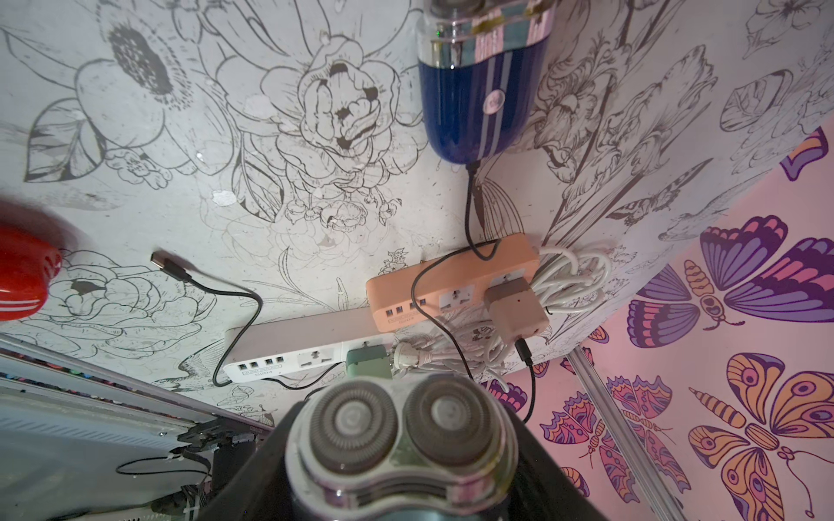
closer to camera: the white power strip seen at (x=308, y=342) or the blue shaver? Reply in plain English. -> The blue shaver is closest.
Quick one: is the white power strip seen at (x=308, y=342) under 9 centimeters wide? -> Yes.
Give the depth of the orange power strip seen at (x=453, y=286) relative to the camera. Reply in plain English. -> I'd estimate 25.8 centimeters.
